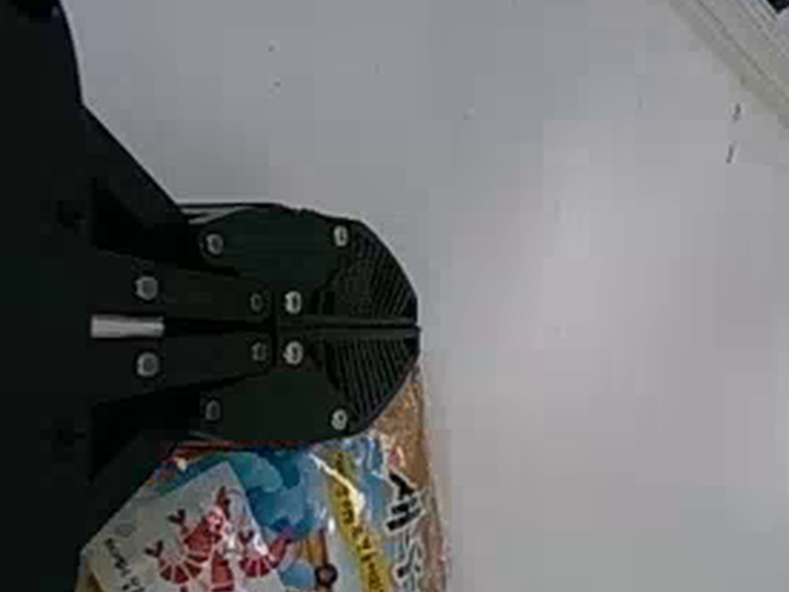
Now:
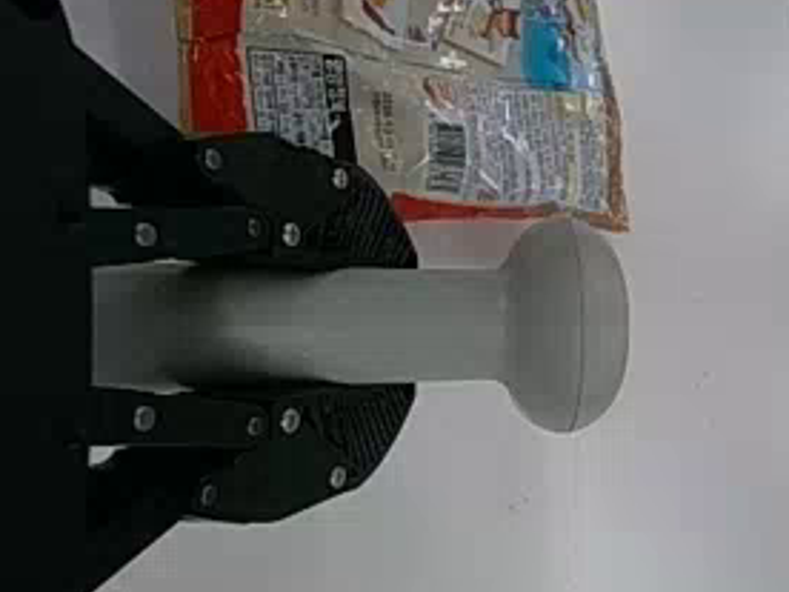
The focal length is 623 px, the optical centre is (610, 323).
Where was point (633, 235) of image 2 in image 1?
out of view
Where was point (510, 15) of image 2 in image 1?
out of view
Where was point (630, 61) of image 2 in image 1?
out of view
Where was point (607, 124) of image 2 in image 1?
out of view
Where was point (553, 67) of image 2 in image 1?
out of view
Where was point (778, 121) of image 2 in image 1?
out of view
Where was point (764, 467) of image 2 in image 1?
out of view
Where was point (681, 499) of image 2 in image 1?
out of view
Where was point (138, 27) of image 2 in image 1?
out of view
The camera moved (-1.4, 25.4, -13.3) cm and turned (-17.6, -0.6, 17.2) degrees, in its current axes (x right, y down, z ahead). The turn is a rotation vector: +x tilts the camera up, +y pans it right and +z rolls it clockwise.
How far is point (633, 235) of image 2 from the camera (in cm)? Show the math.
Same point in image 1: out of view, so can't triangulate
Estimated depth ≈ 41.1 cm
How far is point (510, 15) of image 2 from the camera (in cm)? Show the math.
Same point in image 1: out of view, so can't triangulate
Estimated depth ≈ 29.1 cm
